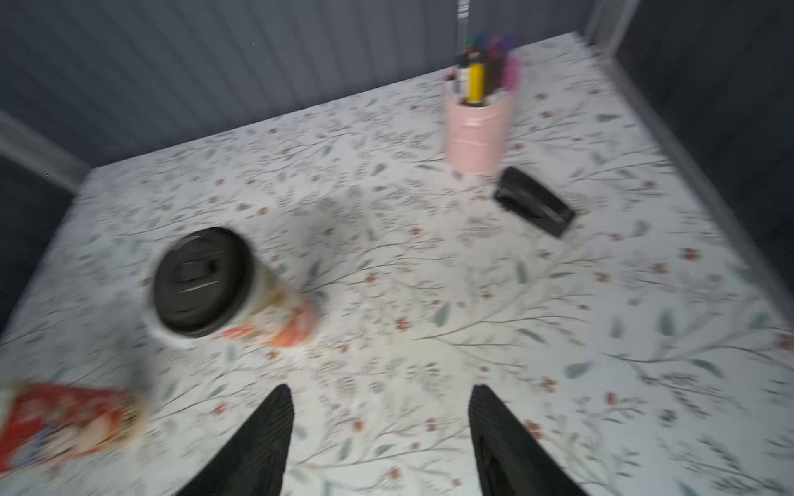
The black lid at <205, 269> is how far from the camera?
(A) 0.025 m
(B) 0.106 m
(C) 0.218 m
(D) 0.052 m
(C)
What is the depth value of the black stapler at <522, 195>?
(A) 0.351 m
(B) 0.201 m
(A)
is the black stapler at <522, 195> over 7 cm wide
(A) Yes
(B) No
(B)
